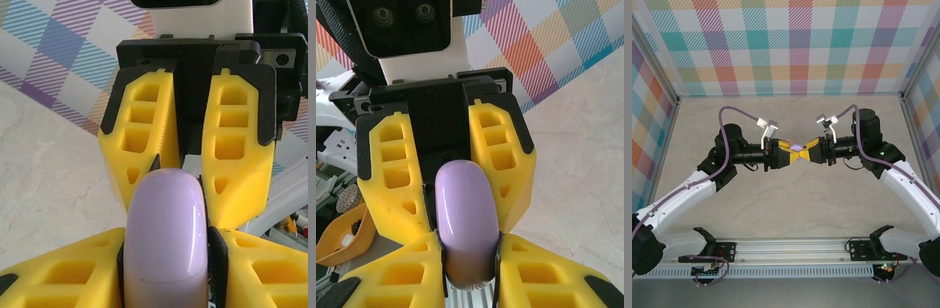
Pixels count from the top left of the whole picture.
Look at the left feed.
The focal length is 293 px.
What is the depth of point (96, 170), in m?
0.601
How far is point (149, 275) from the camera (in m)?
0.061
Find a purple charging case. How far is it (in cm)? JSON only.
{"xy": [164, 240], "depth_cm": 6.3}
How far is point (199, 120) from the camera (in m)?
0.165
